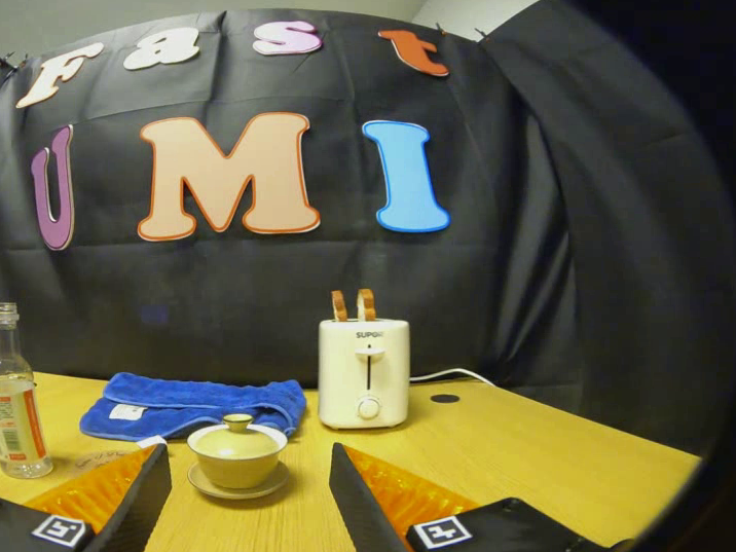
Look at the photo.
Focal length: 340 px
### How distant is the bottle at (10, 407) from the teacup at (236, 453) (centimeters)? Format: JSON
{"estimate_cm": 22.5}

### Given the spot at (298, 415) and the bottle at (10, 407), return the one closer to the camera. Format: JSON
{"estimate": "bottle at (10, 407)"}

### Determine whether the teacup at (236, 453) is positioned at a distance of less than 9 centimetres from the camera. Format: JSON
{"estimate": false}

